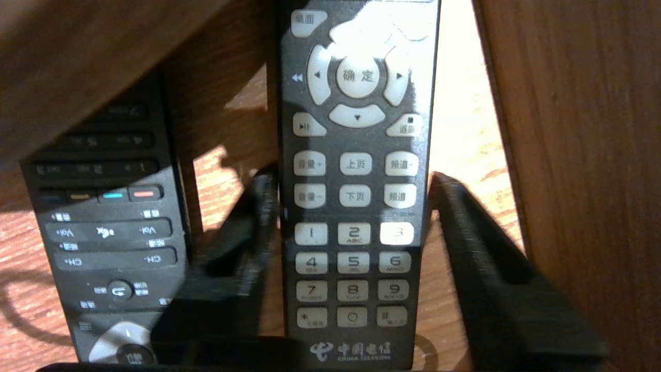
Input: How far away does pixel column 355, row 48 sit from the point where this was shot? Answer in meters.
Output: about 0.093 meters
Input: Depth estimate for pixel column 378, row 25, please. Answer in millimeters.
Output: about 95 millimeters
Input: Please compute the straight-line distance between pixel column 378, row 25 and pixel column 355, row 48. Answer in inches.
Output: about 0.4 inches
